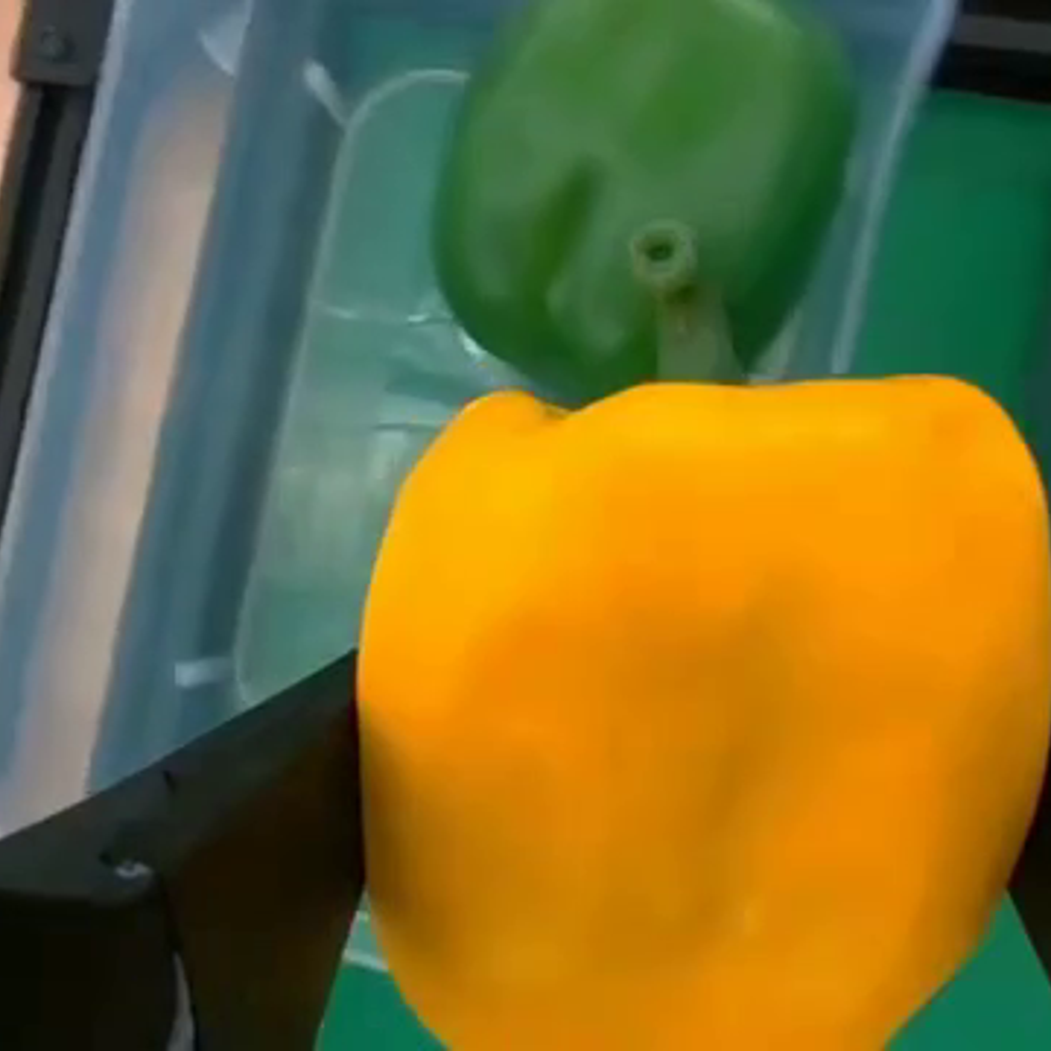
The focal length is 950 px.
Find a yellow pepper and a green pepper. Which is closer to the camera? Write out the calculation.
Yellow pepper: pixel (710, 626), depth ≈ 8.0 cm
Green pepper: pixel (637, 199), depth ≈ 16.1 cm
Depths: 8.0 < 16.1
Closer: yellow pepper
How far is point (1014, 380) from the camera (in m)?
0.229
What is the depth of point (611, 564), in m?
0.079
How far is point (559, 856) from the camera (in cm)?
8.3
